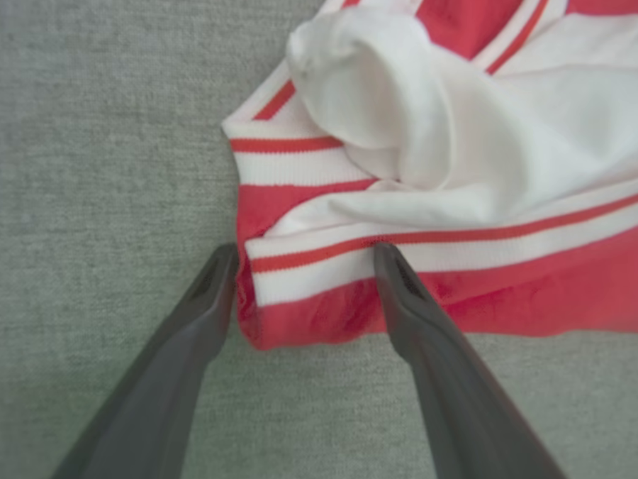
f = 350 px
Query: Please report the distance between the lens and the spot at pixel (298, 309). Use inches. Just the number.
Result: 4.0
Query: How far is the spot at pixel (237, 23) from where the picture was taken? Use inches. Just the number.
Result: 3.4
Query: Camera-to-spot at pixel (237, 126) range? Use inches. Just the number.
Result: 3.5
